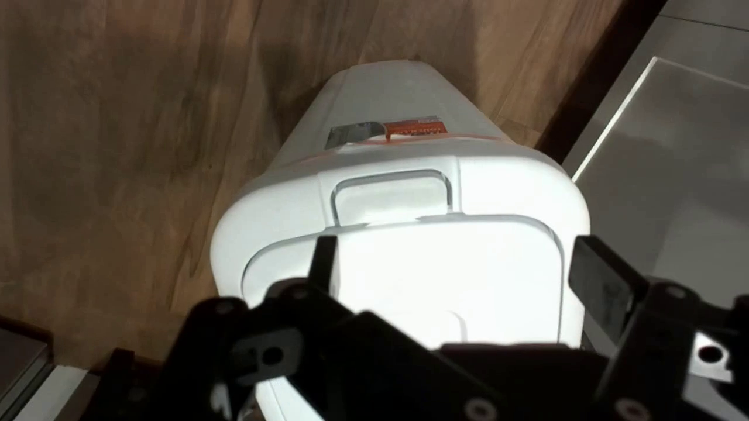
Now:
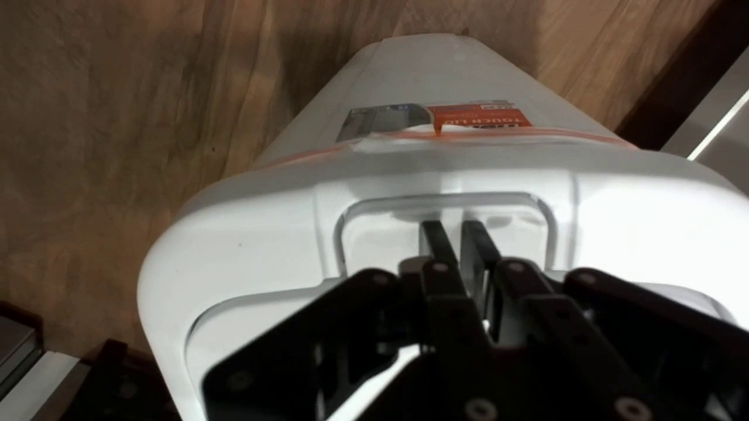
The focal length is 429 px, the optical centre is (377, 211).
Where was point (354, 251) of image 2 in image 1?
[342, 209]
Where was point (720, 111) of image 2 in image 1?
[613, 111]
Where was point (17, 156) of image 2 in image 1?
[32, 184]
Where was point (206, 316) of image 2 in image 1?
[257, 255]
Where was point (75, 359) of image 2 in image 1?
[83, 371]
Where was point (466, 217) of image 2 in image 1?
[401, 185]
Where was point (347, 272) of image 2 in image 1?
[339, 223]
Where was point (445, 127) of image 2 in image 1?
[392, 136]
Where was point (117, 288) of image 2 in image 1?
[124, 299]
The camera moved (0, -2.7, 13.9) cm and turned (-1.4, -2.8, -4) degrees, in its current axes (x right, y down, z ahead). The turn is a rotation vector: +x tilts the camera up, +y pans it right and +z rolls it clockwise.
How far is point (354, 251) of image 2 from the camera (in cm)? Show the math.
Same point in image 1: (342, 209)
Lens distortion: small
Without the rotation = (342, 209) rotated by (1.4, 2.8, 4) degrees = (364, 197)
Shift in y = 197 - 251 = -54 px
Pixels from centre = 197 - 211 = -14 px
Depth = (focal length * move down - pixels from centre * move ahead) / shift = (429 * (-2.7) - (-14) * 13.9) / (-54) = (-1158.3 - (-194.6)) / (-54) = -963.7 / (-54) = 17.8 cm
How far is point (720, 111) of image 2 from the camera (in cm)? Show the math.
Same point in image 1: (613, 111)
Lens distortion: small
Without the rotation = (613, 111) rotated by (1.4, 2.8, 4) degrees = (650, 115)
Shift in x = 650 - 720 = -70 px
Pixels from centre = 650 - 377 = 273 px
Depth = (focal length * move right - pixels from centre * move ahead) / shift = (429 * 0 - 273 * 13.9) / (-70) = (0 - 3794.7) / (-70) = -3794.7 / (-70) = 54.2 cm
